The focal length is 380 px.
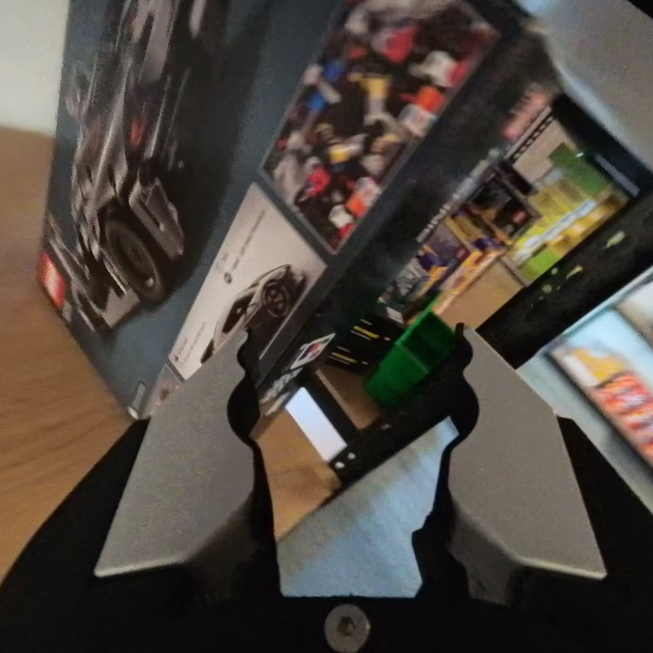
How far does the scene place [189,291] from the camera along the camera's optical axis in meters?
0.260

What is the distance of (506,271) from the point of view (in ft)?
4.737

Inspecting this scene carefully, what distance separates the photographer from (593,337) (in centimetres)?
325.8

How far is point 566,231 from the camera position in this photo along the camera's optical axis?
151.3cm

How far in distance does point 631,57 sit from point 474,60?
63.2 centimetres

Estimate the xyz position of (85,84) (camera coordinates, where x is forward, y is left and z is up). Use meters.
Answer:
(0.283, 0.155, 0.156)

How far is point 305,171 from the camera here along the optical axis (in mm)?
189

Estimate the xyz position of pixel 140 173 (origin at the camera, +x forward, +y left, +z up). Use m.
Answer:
(0.266, 0.116, 0.095)

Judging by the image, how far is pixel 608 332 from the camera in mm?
3169

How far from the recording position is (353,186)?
0.579 ft

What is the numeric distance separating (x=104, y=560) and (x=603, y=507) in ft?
0.284

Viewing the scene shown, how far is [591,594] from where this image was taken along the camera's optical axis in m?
0.050

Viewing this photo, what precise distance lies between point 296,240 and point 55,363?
0.295 m

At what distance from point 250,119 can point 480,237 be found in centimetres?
64.9

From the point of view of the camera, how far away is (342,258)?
188mm

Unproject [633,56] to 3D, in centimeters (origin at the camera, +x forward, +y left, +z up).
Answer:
(53.3, -43.0, 37.2)

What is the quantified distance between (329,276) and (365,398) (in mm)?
393

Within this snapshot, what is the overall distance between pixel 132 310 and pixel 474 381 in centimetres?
28.3
